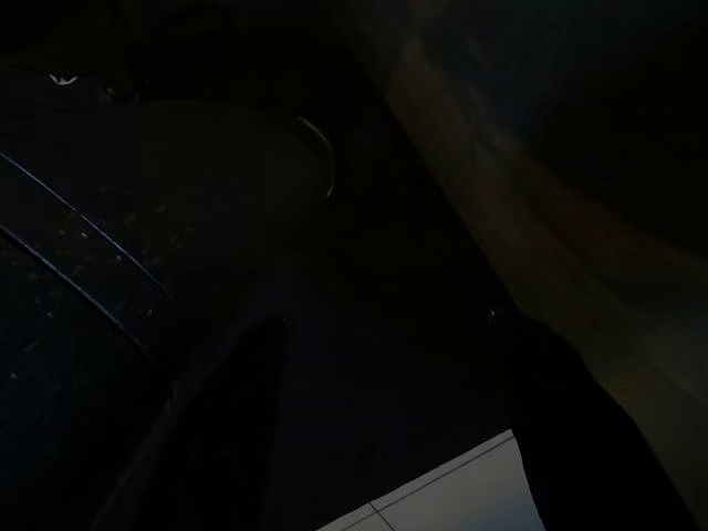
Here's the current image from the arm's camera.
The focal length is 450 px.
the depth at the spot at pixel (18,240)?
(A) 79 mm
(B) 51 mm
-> (A)
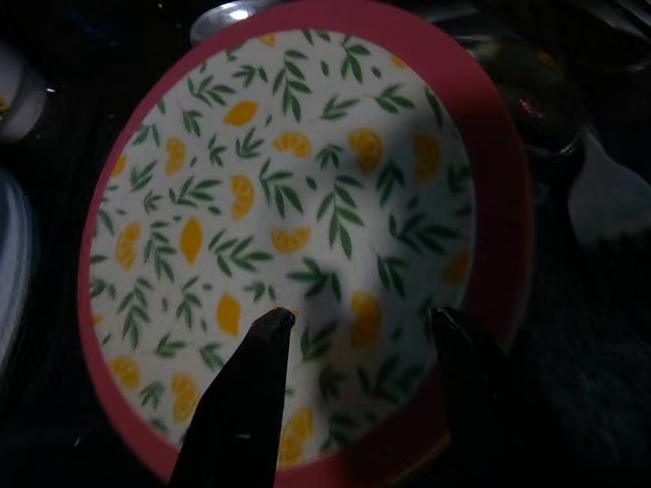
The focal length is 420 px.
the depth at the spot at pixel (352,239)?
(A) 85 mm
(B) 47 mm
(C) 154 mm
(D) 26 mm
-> (C)
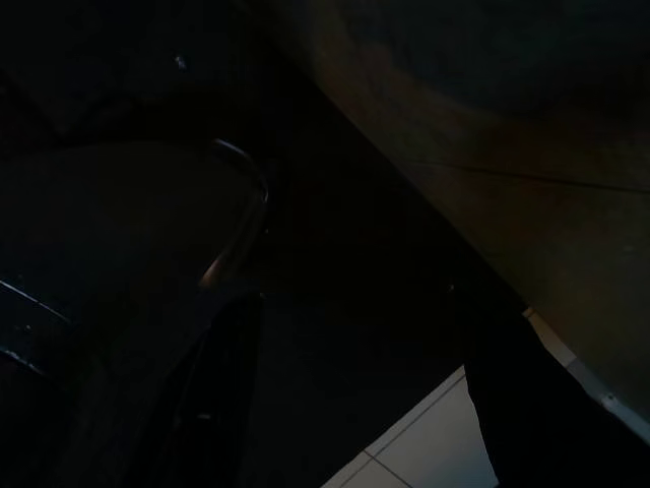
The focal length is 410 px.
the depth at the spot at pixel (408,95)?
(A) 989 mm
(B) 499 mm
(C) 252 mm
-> (C)
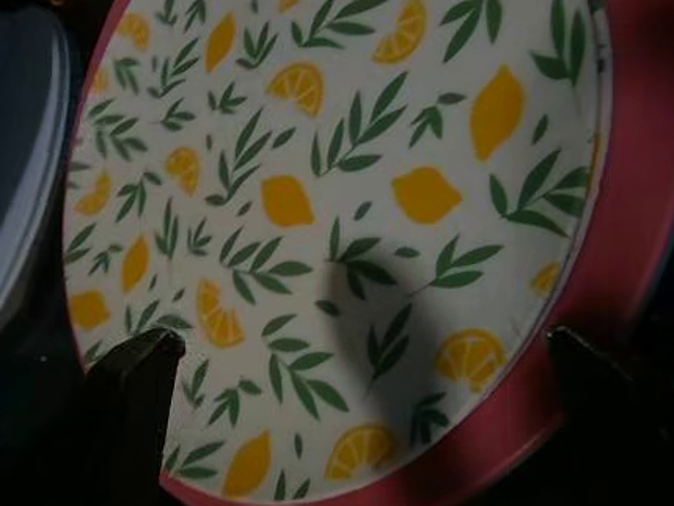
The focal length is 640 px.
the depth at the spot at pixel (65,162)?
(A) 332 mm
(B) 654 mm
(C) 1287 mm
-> (A)
